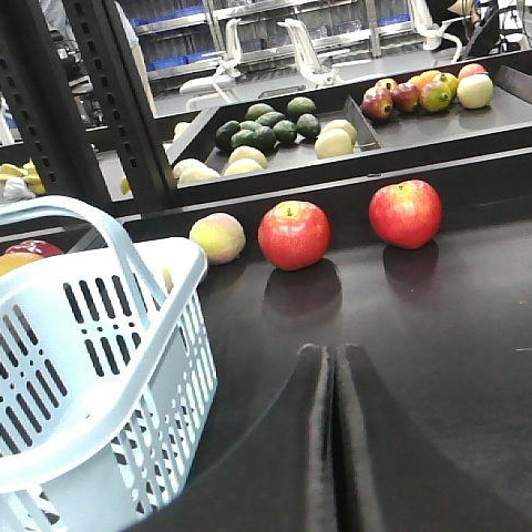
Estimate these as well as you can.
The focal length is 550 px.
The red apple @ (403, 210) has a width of 3.8 inches.
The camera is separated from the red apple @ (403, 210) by 27.9 inches.
